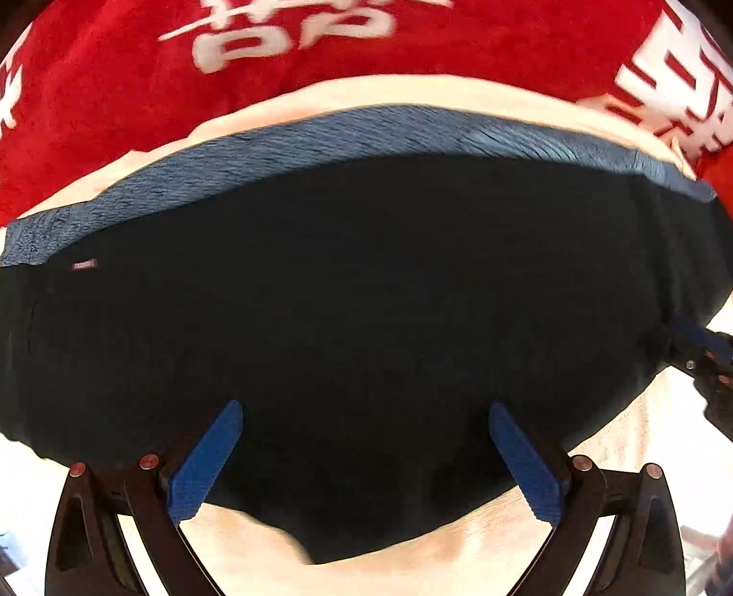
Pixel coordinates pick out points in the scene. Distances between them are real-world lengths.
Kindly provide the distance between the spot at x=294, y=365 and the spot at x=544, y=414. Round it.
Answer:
12 centimetres.
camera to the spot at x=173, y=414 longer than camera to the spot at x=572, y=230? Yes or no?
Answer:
No.
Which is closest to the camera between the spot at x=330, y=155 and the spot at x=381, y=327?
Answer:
The spot at x=381, y=327.
